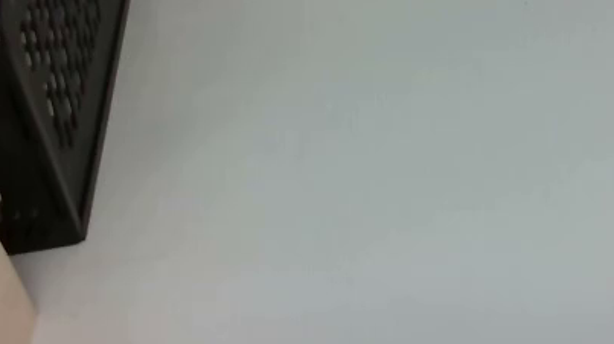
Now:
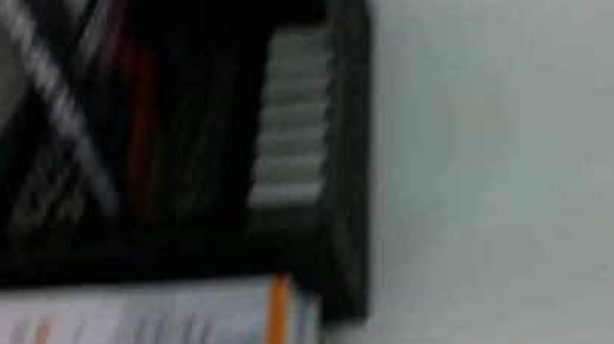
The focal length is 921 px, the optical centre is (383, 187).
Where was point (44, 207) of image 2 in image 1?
out of view
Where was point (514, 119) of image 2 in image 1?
[284, 39]
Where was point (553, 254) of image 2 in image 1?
[324, 154]
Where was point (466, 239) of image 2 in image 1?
[220, 147]
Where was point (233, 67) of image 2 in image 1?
out of view
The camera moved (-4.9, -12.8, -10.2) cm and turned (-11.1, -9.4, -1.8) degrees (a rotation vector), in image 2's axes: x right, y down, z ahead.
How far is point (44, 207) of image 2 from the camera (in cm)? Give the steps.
Same point in image 1: out of view, so can't triangulate
Depth by eye: about 49.6 cm
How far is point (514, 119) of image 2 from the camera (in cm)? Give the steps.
Same point in image 1: (284, 39)
Lens distortion: small
Without the rotation = (284, 39) rotated by (11.1, 9.4, 1.8) degrees = (443, -153)
Shift in y = -153 - 119 = -272 px
Pixels from centre = -153 - 187 = -340 px
Depth = (focal length * move down - pixels from centre * move ahead) / shift = (921 * (-12.8) - (-340) * (-10.2)) / (-272) = (-11788.8 - 3468) / (-272) = -15256.8 / (-272) = 56.1 cm
